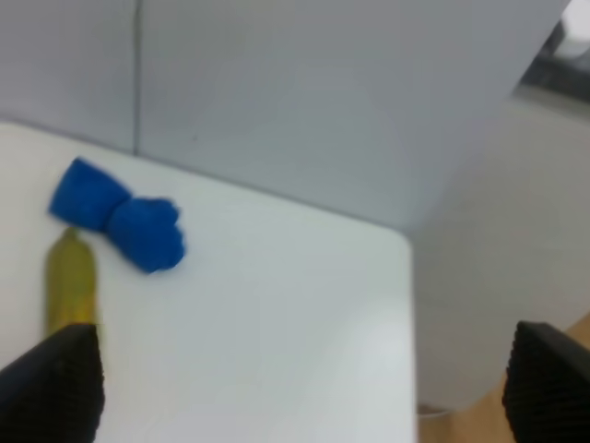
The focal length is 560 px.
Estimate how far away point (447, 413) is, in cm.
148.3
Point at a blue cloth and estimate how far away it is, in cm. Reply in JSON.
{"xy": [90, 200], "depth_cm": 65.3}
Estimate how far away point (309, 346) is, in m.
0.663
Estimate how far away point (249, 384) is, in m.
0.613
